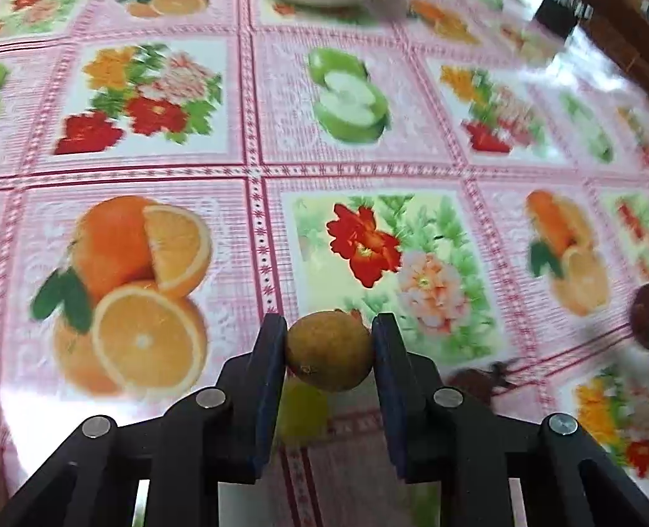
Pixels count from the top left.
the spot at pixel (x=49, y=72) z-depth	6.9 inches
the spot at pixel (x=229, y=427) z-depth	3.0 inches
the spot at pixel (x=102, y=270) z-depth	5.6 inches
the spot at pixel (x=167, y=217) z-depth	6.3 inches
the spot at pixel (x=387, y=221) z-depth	7.4 inches
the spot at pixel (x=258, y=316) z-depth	6.0 inches
